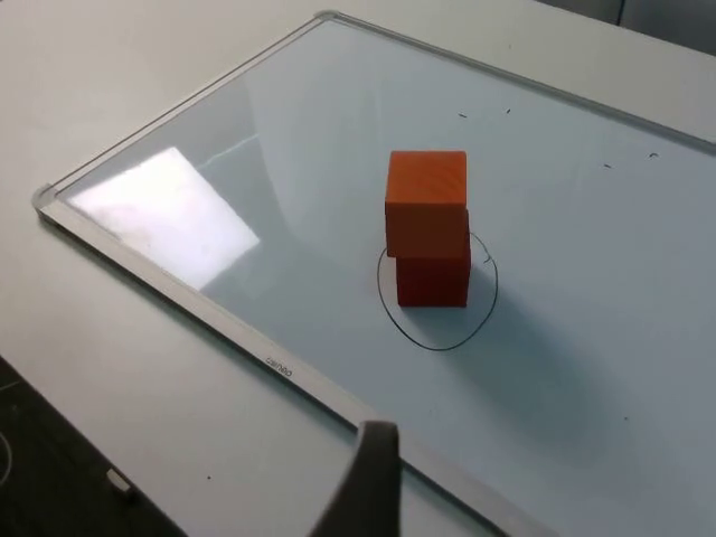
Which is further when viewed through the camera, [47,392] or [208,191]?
[208,191]

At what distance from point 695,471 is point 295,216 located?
333 millimetres

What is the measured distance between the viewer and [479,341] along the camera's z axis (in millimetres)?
459

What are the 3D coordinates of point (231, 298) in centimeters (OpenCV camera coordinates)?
(-9.2, 0.7, 49.9)

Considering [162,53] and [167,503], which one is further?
[162,53]

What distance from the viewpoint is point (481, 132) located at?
613 millimetres

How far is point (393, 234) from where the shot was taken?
0.42 m

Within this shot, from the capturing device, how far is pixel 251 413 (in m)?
0.44

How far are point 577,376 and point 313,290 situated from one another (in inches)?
7.52

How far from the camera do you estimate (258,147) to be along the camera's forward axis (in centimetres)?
61.8

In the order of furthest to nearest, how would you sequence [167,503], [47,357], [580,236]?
1. [580,236]
2. [47,357]
3. [167,503]

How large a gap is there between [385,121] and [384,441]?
1.822ft

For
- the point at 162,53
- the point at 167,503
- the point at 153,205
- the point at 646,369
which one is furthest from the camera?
the point at 162,53

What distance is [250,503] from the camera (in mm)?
397

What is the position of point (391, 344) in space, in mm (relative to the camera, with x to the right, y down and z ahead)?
(23, 38, 462)

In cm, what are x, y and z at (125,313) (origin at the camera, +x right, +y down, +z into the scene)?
(-16.8, 1.9, 49.9)

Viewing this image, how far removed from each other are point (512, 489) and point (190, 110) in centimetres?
46.8

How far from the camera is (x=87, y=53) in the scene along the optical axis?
2.459 ft

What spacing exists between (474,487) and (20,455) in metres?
1.16

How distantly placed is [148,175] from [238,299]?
0.18m

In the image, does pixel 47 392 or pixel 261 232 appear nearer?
pixel 47 392

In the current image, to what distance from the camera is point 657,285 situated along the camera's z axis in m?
0.48

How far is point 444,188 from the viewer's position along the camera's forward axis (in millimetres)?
410
